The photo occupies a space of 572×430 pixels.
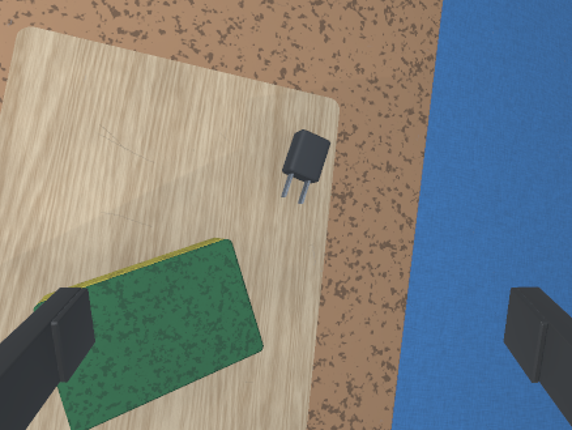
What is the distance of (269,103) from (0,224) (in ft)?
0.568

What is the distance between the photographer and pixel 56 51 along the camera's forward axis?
269mm

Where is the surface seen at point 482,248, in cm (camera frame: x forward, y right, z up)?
(119.8, 50.2, -8.6)

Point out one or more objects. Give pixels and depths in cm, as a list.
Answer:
- sponge [159, 331]: 25.3 cm
- plug [304, 160]: 30.3 cm

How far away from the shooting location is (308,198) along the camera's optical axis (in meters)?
0.323

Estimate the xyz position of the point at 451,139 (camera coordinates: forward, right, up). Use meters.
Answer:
(1.172, 0.419, 0.192)

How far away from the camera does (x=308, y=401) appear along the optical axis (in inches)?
12.61

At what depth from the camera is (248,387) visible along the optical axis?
30.6 centimetres

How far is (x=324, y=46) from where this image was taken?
0.330m

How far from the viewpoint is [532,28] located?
4.197 feet

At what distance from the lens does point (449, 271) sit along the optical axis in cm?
116.1

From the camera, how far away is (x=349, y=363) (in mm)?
332
